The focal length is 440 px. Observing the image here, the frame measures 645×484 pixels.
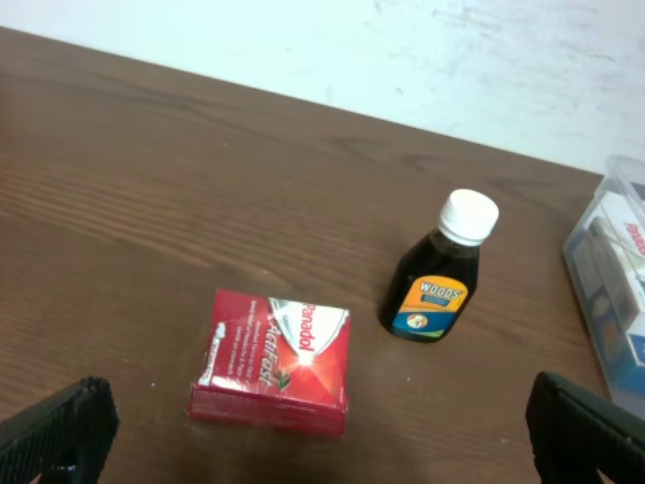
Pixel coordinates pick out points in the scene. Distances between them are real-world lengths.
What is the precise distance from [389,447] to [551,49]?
19.47 inches

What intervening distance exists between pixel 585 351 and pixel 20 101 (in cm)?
58.9

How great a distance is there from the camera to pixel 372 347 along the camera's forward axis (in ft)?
0.992

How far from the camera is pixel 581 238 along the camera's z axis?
0.404m

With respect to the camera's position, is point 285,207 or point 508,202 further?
point 508,202

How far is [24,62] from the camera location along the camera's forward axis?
52.9 centimetres

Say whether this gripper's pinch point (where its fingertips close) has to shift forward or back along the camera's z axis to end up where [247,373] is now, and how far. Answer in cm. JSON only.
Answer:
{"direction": "forward", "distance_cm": 13.6}

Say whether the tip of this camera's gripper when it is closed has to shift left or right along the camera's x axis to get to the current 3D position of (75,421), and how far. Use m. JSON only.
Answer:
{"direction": "left", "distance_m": 0.042}

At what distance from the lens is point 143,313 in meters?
0.285

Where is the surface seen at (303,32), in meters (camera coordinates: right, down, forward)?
(-0.025, -0.262, 0.545)

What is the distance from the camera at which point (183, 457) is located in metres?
0.223

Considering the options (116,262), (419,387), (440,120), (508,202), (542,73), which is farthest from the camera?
(440,120)

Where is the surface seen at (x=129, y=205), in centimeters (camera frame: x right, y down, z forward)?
(-16.4, -3.1, 36.5)

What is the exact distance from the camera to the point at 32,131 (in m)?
0.419

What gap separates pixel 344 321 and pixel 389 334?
64mm

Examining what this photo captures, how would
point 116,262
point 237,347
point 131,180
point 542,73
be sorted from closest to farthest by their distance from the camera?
point 237,347 < point 116,262 < point 131,180 < point 542,73

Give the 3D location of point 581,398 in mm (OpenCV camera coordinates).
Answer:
(47, 29, 80)

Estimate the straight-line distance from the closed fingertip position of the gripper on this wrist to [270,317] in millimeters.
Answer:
164

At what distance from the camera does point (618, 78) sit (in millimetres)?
527

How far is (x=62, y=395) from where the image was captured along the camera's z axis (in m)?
0.079

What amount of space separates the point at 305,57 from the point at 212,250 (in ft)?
1.103

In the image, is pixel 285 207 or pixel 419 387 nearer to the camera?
pixel 419 387

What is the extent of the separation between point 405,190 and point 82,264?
315 mm

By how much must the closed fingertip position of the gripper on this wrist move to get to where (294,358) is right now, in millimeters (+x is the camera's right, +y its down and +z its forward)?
(-12, 30, 147)

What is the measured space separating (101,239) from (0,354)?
10.9 centimetres

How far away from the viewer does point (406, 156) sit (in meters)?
0.531

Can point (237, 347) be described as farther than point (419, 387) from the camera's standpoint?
No
